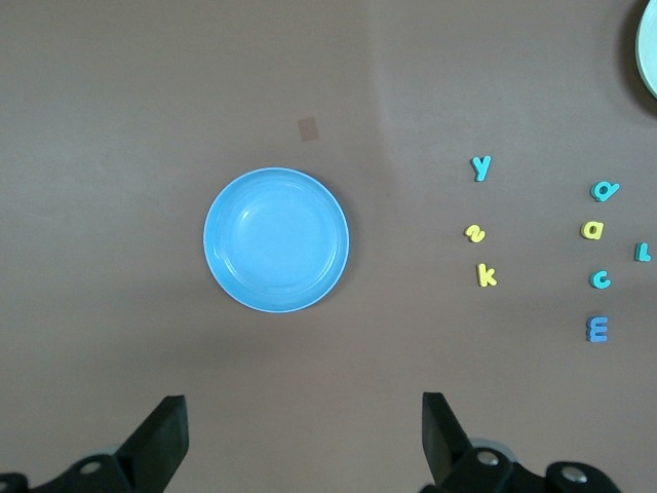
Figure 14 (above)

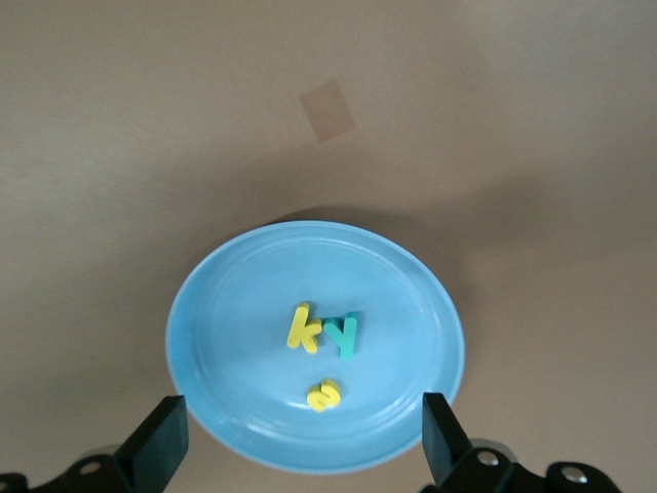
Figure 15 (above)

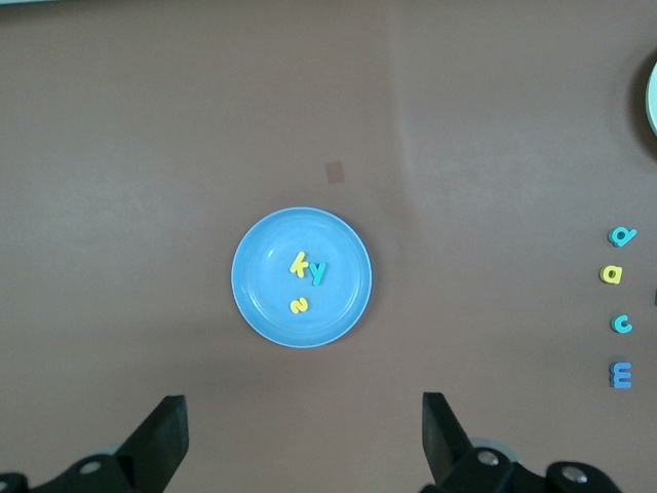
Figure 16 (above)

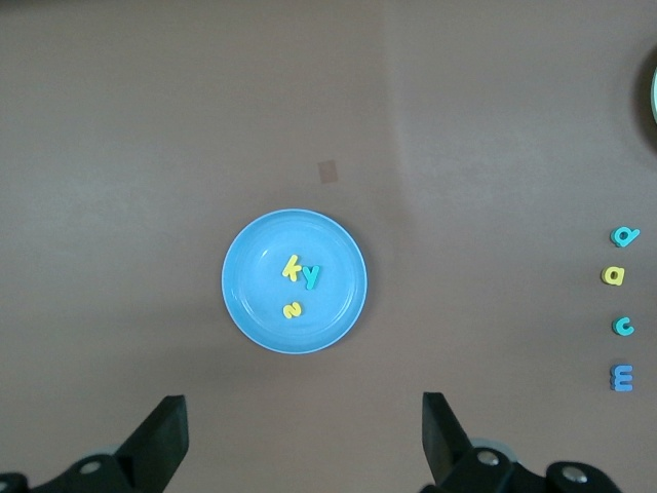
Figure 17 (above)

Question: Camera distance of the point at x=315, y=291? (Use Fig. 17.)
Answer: The depth at the point at x=315, y=291 is 22.0 inches.

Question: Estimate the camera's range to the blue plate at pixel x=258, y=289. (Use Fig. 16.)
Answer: The depth at the blue plate at pixel x=258, y=289 is 22.7 inches.

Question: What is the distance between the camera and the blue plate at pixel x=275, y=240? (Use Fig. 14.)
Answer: Measured from the camera, the blue plate at pixel x=275, y=240 is 21.9 inches away.

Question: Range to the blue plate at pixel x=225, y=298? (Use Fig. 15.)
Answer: Seen from the camera, the blue plate at pixel x=225, y=298 lies at a depth of 10.4 inches.

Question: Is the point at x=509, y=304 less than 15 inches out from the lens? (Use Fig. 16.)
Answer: No.

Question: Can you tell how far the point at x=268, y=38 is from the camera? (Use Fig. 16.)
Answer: The depth at the point at x=268, y=38 is 22.6 inches.

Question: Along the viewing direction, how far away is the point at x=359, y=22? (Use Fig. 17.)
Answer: The estimated depth of the point at x=359, y=22 from the camera is 21.3 inches.

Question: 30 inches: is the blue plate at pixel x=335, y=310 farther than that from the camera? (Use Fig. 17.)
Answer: No.

